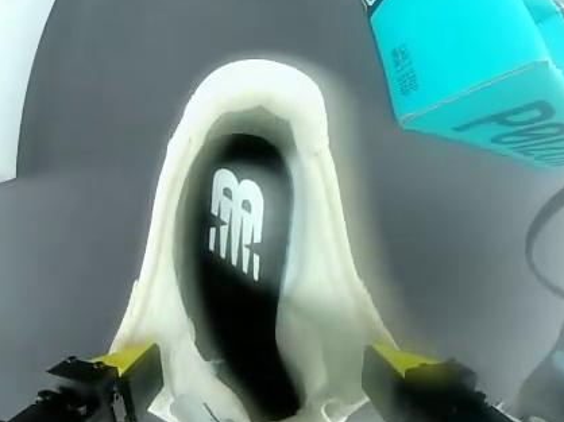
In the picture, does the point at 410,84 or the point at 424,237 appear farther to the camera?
the point at 424,237

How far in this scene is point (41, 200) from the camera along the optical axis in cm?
15.2

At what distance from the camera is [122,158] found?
17.2cm

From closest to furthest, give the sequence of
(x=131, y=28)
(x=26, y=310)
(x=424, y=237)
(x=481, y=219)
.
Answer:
(x=26, y=310) < (x=131, y=28) < (x=424, y=237) < (x=481, y=219)

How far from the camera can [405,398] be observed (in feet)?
0.224

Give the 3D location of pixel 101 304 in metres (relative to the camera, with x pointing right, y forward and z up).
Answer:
(-0.125, 0.161, -0.062)

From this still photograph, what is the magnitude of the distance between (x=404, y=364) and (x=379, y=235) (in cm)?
15.3

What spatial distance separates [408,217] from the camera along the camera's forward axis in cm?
23.3

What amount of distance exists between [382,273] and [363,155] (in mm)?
97

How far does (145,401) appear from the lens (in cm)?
7.6

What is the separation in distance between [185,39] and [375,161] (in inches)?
7.21

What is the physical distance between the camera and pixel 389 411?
75mm

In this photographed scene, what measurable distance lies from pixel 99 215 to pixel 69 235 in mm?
28

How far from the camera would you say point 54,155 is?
157 millimetres

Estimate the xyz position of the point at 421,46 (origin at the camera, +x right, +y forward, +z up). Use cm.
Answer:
(11.2, 18.1, 13.4)

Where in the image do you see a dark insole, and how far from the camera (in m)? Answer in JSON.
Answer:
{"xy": [242, 258], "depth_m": 0.157}

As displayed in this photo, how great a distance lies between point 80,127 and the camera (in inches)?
6.43

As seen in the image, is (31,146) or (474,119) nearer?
(31,146)
